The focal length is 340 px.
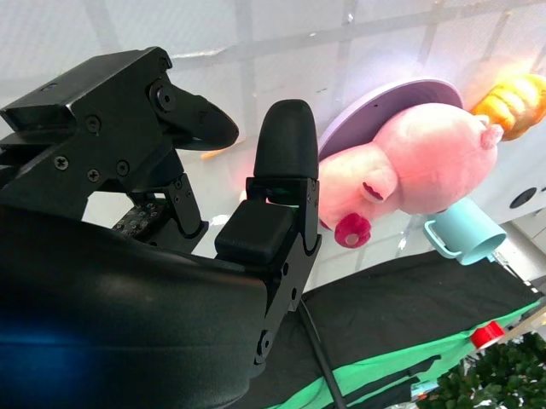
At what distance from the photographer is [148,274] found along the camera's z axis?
6.4 centimetres

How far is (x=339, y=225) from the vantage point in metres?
0.320

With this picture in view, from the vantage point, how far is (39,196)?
0.065m

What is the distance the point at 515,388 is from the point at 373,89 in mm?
4404

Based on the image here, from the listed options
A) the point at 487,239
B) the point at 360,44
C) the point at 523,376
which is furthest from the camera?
the point at 523,376

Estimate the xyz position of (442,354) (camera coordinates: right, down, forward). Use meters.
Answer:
(0.513, 0.453, 1.024)

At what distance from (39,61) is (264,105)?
0.164 metres

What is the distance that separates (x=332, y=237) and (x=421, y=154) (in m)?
0.234

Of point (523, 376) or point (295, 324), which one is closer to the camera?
point (295, 324)

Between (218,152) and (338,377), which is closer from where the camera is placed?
(218,152)

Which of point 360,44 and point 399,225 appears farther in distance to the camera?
point 399,225

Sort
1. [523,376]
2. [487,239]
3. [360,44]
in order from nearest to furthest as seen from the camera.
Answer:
[360,44]
[487,239]
[523,376]

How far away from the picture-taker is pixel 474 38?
343 mm

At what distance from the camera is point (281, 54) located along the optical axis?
10.62 inches

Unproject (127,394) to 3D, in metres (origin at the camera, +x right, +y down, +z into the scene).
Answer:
(-0.027, 0.034, 0.060)

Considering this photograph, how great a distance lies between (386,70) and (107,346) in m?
0.337

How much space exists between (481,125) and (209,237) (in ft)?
0.980

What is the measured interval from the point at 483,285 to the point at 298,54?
3.332ft

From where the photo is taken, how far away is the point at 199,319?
0.072 metres

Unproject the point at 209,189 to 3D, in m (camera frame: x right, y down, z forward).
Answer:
(-0.067, -0.018, 0.342)

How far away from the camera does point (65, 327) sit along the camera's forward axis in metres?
0.054

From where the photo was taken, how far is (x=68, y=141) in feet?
0.229

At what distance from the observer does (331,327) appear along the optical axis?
2.903ft
